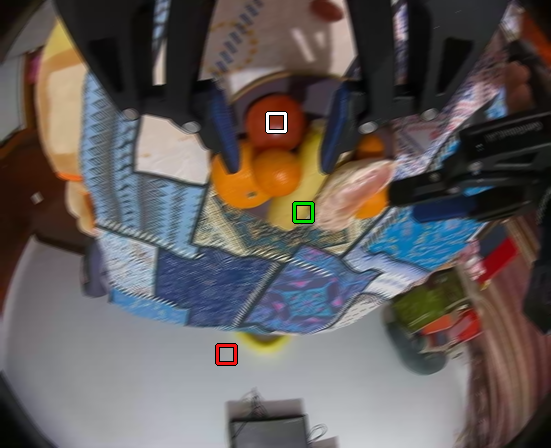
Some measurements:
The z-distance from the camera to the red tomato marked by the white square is 14.2 centimetres.
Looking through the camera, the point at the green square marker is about 19.5 centimetres away.
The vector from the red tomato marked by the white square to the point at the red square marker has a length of 119.1 centimetres.
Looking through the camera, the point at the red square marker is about 96.9 centimetres away.
